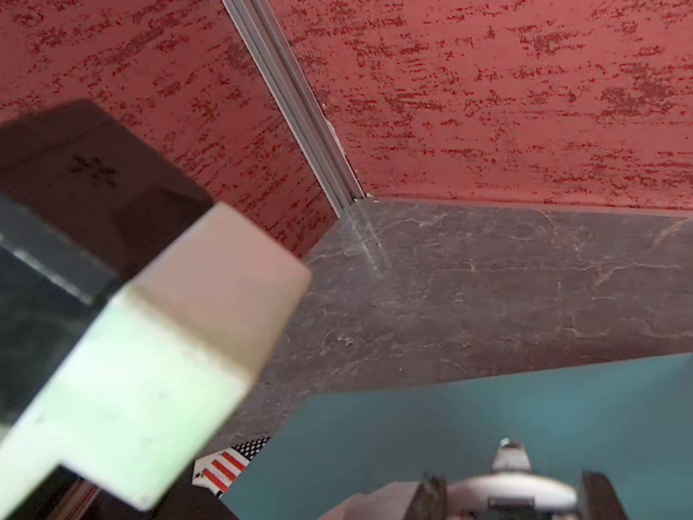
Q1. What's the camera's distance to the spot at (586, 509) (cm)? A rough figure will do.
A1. 8 cm

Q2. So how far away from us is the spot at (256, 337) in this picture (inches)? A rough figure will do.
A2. 3 in

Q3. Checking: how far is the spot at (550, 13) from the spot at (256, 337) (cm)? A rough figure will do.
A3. 46 cm

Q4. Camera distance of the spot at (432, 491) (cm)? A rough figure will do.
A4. 9 cm

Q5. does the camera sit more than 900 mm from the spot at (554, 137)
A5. No

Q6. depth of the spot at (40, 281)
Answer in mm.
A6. 79 mm

